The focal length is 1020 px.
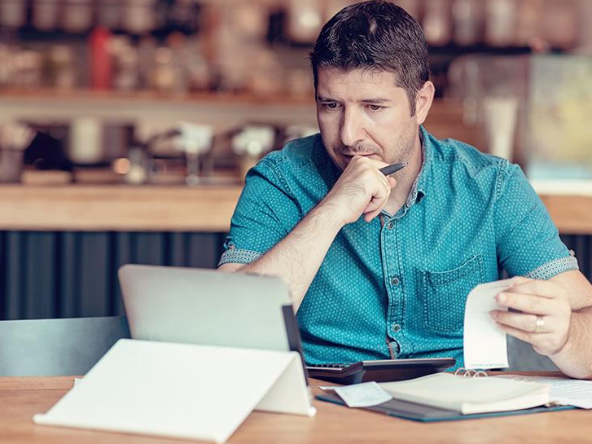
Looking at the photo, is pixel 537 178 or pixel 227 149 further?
pixel 227 149

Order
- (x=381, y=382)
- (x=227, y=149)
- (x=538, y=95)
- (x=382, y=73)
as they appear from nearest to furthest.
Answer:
(x=381, y=382), (x=382, y=73), (x=538, y=95), (x=227, y=149)

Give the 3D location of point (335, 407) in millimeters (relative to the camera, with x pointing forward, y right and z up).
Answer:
(1389, 54, -253)

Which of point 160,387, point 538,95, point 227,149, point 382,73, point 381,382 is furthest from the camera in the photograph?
point 227,149

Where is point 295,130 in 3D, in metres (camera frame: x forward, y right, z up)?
(4.40, 0.00, 0.39)

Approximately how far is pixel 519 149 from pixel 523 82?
9.9 inches

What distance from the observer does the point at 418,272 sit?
1.93 meters

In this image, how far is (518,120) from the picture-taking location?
146 inches

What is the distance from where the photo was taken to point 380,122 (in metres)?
1.89

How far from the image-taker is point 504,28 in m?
6.05

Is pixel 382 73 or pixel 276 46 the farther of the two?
pixel 276 46

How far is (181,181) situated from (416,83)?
220 centimetres

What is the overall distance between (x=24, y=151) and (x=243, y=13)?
7.16 feet

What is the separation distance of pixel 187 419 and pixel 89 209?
93.4 inches

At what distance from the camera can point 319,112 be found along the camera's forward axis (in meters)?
1.91

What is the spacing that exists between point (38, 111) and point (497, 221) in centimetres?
434

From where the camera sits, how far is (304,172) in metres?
2.04

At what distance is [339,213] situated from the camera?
1.77 metres

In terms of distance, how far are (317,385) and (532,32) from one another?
4.99 meters

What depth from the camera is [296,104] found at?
5.61 metres

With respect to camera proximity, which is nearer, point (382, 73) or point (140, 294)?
point (140, 294)

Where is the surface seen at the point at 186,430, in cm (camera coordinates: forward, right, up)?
(122, -13, -25)

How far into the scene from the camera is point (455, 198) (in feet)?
6.52
